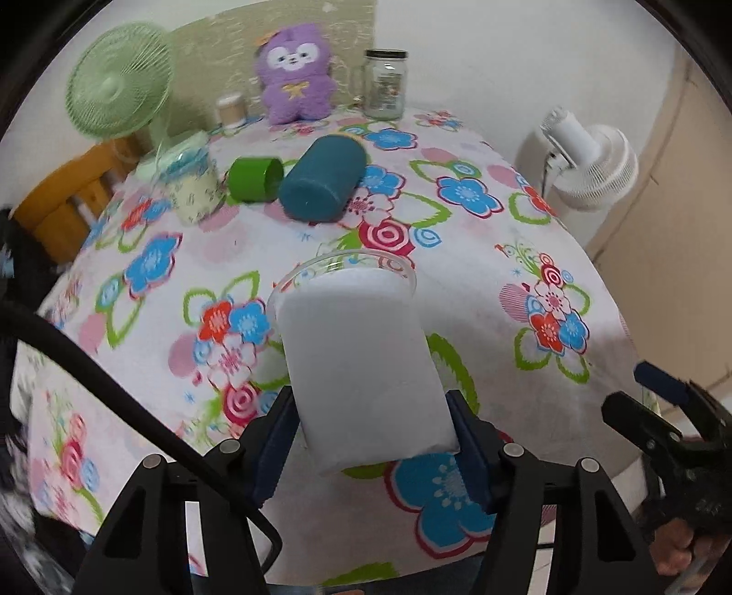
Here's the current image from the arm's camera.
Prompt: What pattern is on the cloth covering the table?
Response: The cloth has a pattern of red, blue and pink flowers with green leaf outlines on a white background.

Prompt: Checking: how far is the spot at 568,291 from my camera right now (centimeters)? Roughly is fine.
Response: 22

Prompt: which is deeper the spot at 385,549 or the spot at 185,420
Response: spot at 185,420

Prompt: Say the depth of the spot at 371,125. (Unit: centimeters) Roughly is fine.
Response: 40

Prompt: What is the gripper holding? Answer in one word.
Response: Cup

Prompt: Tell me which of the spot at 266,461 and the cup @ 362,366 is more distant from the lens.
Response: cup @ 362,366

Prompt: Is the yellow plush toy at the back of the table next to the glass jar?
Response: There is a plush toy next to the glass jar, but it is purple, not yellow.

